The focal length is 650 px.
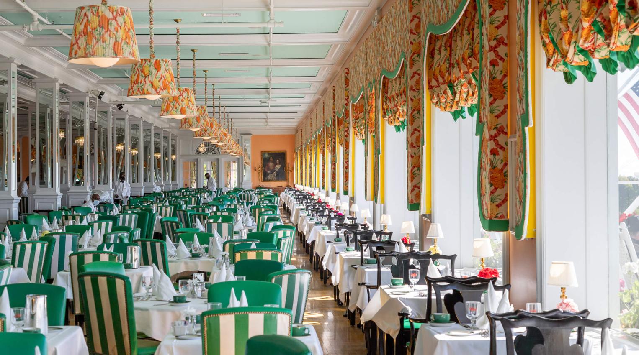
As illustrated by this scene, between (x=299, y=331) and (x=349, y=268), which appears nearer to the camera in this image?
(x=299, y=331)

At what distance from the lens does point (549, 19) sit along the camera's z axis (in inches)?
148

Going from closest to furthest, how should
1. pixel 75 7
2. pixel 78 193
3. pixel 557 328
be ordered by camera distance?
1. pixel 557 328
2. pixel 75 7
3. pixel 78 193

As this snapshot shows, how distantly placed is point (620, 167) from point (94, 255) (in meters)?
4.29

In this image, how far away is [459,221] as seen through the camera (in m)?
7.56

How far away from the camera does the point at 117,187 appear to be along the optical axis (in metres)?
20.7

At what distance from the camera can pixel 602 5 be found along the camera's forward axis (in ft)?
10.4

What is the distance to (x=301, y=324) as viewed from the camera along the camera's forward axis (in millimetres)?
3881

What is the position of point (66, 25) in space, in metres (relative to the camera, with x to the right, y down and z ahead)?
(-4.04, -2.44, 10.41)

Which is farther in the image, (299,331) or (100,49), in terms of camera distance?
(100,49)

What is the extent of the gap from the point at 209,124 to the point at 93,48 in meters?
9.01

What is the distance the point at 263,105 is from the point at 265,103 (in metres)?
0.70

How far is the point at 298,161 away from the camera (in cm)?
3325

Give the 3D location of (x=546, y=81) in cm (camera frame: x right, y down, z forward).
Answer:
(151, -64, 432)

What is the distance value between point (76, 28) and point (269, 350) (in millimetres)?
3497

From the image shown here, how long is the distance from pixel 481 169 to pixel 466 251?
2904 millimetres

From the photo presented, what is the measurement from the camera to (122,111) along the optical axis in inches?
835

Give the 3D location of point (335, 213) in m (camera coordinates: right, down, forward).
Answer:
(0.34, 0.76, 13.74)

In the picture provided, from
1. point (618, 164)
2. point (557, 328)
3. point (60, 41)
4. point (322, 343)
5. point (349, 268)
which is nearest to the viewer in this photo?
point (557, 328)

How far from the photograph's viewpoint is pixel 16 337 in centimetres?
274

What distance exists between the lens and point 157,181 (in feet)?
94.4

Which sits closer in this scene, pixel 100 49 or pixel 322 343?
pixel 100 49

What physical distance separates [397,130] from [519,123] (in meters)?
5.02
